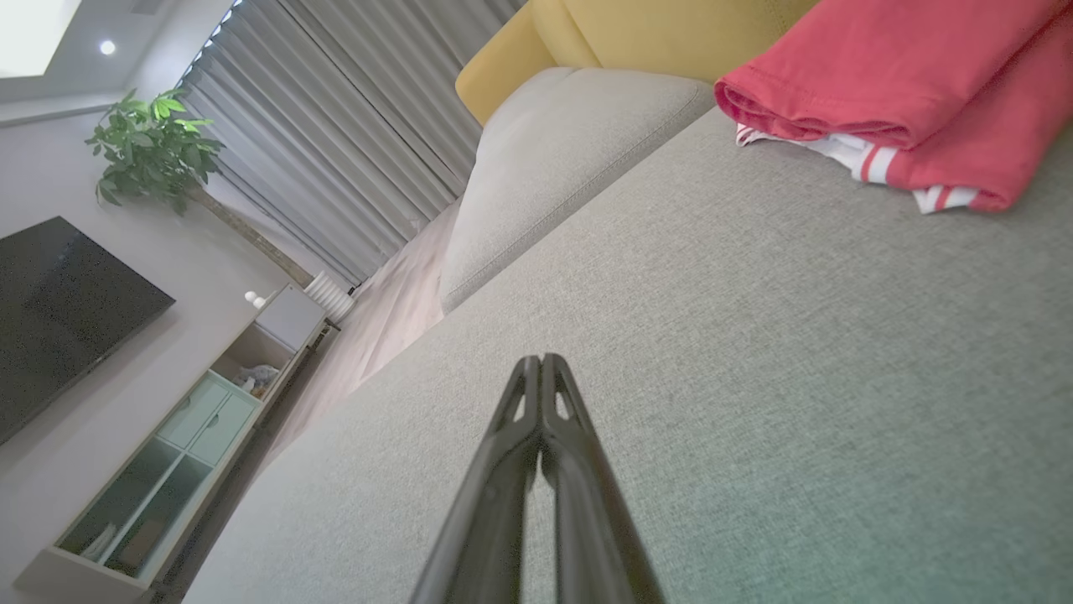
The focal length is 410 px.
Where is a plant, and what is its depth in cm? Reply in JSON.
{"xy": [150, 143], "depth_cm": 243.2}
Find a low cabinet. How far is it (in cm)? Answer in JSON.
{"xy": [168, 469], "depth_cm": 179.2}
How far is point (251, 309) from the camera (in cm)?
289.4
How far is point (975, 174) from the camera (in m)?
0.141
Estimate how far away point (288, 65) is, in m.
3.048
